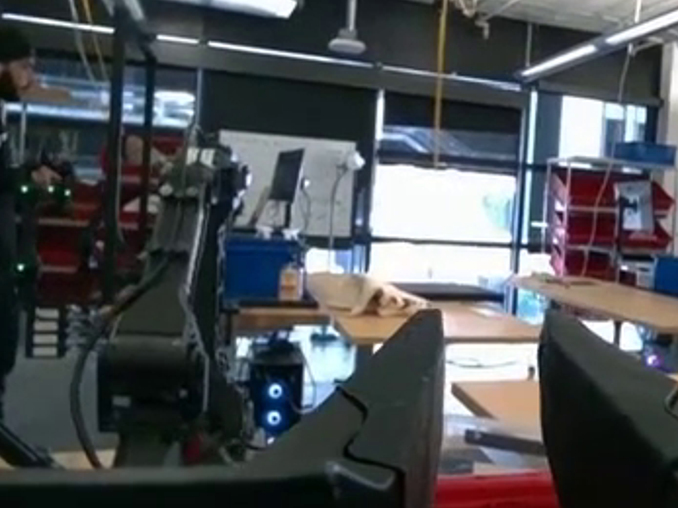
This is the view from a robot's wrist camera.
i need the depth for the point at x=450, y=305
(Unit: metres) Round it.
Its depth is about 2.68 metres.
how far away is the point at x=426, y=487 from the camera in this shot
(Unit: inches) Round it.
It's about 3 inches away.
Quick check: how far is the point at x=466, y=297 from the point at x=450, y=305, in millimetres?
Roughly 169 millimetres.
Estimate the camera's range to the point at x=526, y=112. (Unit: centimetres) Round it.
Approximately 484 centimetres.
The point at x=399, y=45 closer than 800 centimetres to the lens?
Yes
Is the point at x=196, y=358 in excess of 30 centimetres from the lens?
Yes
